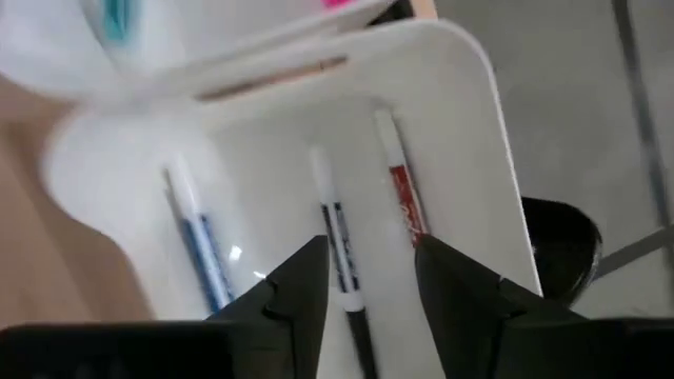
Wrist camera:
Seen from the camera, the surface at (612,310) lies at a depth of 1398mm.
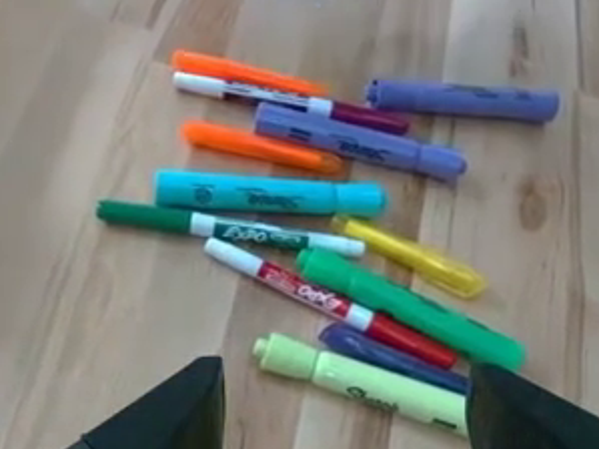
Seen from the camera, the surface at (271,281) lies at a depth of 324mm.
